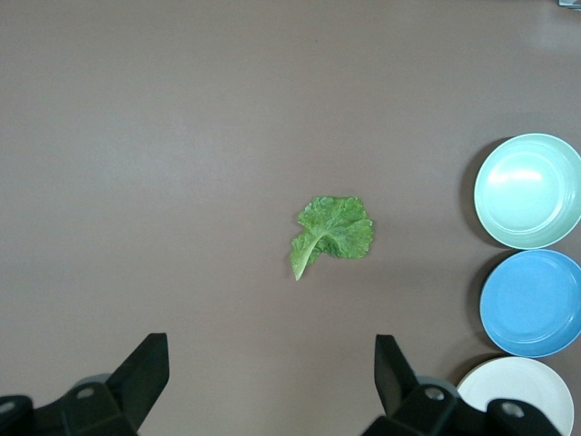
- dist the spot at pixel 234,371 to the spot at pixel 69,104? Answer in centimeters.
= 55.7
- How far away does the lettuce at pixel 333,232 sit from the point where this was shot? Answer in centimeters.
= 61.1
- what depth is the spot at pixel 234,371 at
Answer in centimeters.
= 65.3
- Quick one: depth of the spot at pixel 73,308? Answer in centimeters.
= 63.6
- What depth would a depth sensor at the camera report for the spot at pixel 506,23? Answer in centimeters.
= 59.6
- How far is it from the lettuce at pixel 333,232 over to the plates at pixel 526,191? Answer in centimeters.
= 35.1
- How far is the plates at pixel 526,191 from where the picture was taken? Answer in centimeters.
= 61.7
